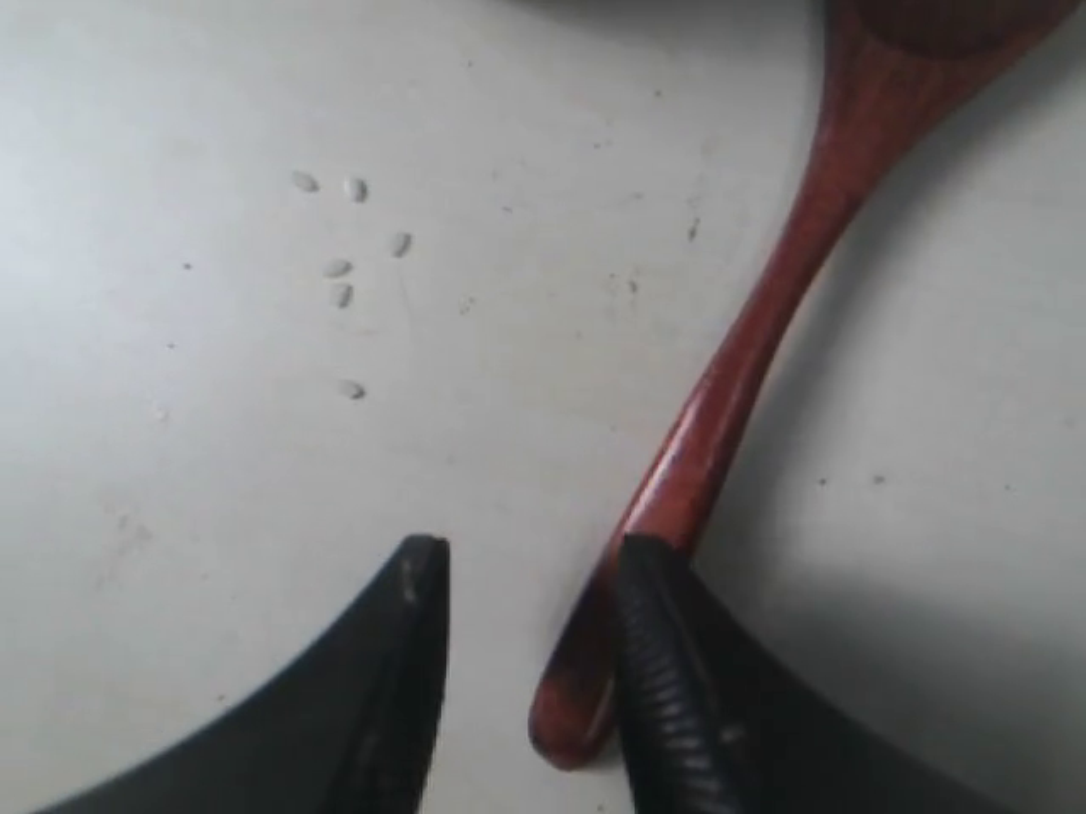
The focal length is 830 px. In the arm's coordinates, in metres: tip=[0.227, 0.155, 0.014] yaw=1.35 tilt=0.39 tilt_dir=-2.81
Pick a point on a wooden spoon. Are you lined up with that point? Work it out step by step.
Wooden spoon: at (906, 60)
Going straight down, the gripper lands at: (567, 549)
Offset right in the picture: about 0.053 m
Offset up in the picture: about 0.080 m
Picture right, in the arm's axes = (cos(yaw), sin(yaw)) = (cos(1.35), sin(1.35)) = (0.219, 0.976)
Picture up, in the arm's axes = (-sin(yaw), cos(yaw)) = (-0.976, 0.219)
Move = offset right * picture right + offset up * picture up = 0.053 * (0.219, 0.976) + 0.080 * (-0.976, 0.219) = (-0.066, 0.069) m
Goal = tip + move = (0.227, 0.155) + (-0.066, 0.069) = (0.161, 0.224) m
Length of the move = sqrt((-0.066)^2 + 0.069^2) = 0.095 m
Lined up (within 0.02 m)? 0.095 >= 0.02, so no
